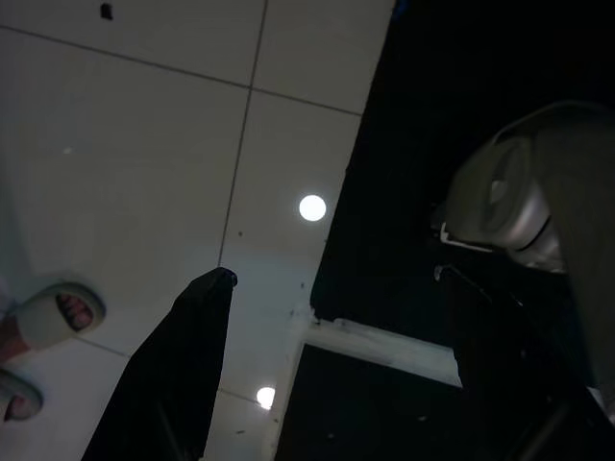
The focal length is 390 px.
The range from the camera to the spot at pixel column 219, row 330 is 3.7 inches.
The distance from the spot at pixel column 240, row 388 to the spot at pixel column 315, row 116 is 19.4 inches.
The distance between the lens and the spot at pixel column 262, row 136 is 24.4 inches.
